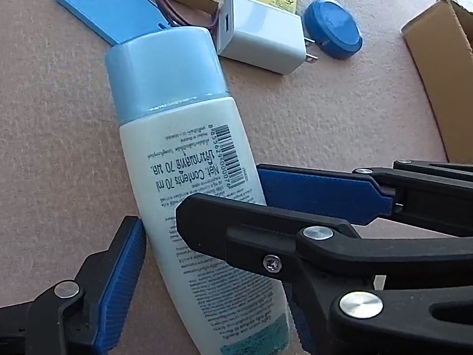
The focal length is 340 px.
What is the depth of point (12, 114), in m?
0.13
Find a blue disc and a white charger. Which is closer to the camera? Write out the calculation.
Blue disc: pixel (330, 25), depth ≈ 21.5 cm
White charger: pixel (260, 35), depth ≈ 17.0 cm
Compare the depths: 17.0 < 21.5
Closer: white charger
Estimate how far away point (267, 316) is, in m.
0.12
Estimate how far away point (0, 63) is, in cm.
13.0
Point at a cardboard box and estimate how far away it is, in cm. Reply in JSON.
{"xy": [457, 56], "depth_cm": 23.3}
